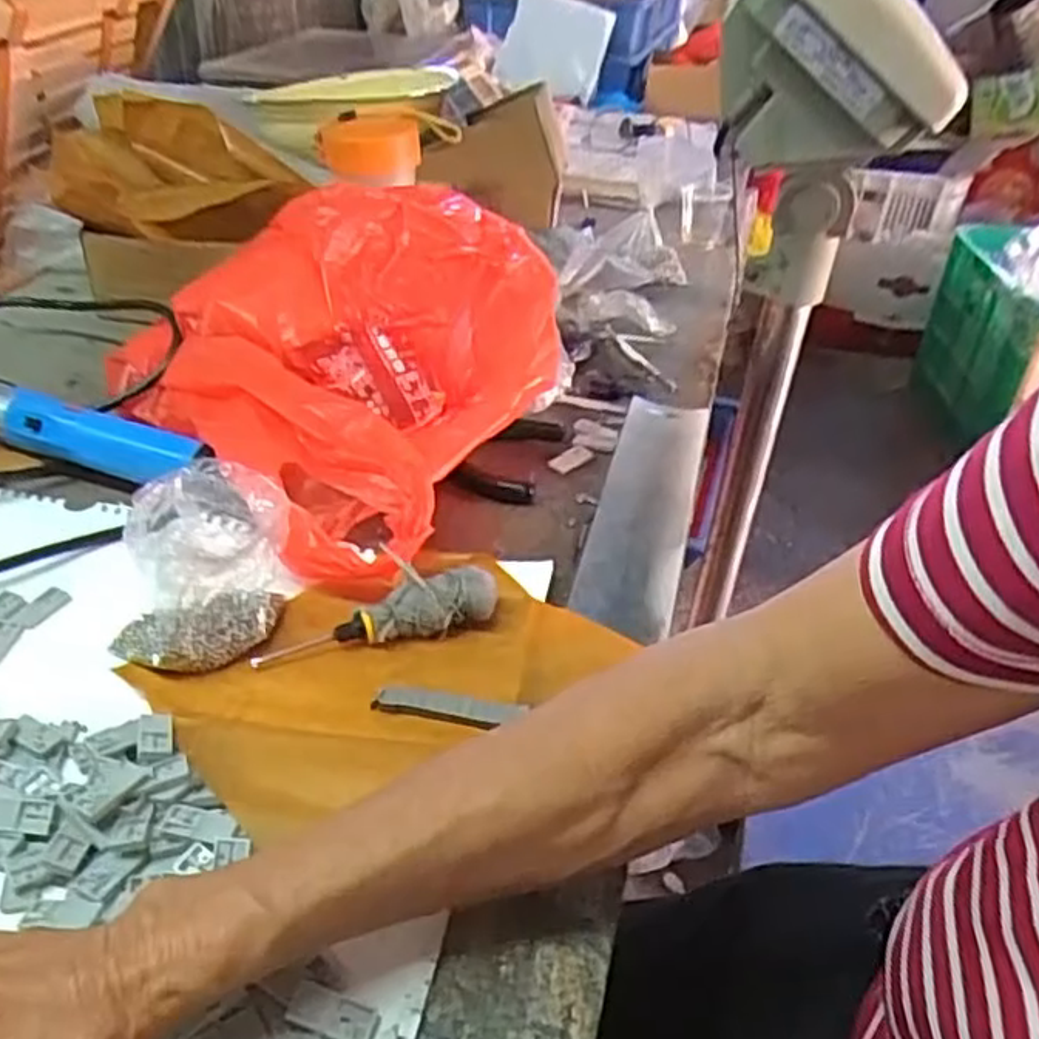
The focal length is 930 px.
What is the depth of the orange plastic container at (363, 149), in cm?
70.4
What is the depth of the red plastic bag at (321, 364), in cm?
57.3
